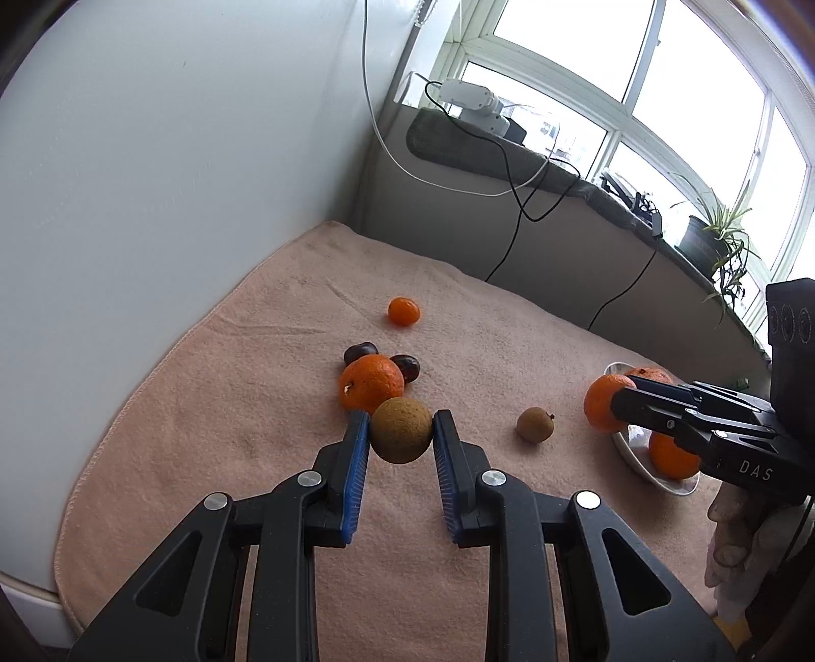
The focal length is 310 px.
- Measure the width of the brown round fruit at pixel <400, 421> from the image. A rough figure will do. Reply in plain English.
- The breadth of the brown round fruit at pixel <400, 421> is about 2 cm.
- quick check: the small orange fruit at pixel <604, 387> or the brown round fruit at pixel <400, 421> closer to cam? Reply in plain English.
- Between the small orange fruit at pixel <604, 387> and the brown round fruit at pixel <400, 421>, the one more in the foreground is the brown round fruit.
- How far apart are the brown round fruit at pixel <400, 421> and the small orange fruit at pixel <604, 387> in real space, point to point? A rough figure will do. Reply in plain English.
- The distance separating the brown round fruit at pixel <400, 421> and the small orange fruit at pixel <604, 387> is roughly 13 cm.
